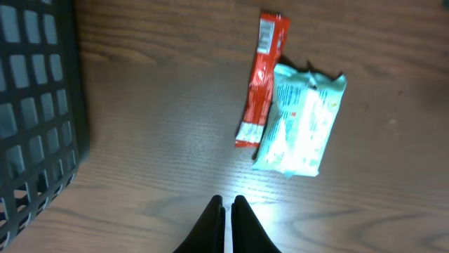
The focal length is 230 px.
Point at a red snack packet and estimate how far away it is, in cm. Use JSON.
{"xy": [275, 23], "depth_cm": 24.2}
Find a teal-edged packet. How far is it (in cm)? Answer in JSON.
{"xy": [307, 94], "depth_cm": 24.4}
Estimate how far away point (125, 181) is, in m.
0.331
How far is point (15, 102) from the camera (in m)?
0.185
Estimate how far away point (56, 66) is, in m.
0.231
